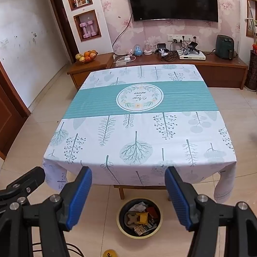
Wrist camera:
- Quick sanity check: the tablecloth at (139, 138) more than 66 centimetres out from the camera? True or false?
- false
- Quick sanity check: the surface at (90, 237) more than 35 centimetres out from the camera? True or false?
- true
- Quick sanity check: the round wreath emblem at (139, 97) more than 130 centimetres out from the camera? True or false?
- false
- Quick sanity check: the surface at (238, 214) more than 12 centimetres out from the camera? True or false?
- false
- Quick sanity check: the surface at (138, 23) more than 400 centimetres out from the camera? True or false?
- false
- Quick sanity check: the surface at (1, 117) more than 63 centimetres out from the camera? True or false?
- true
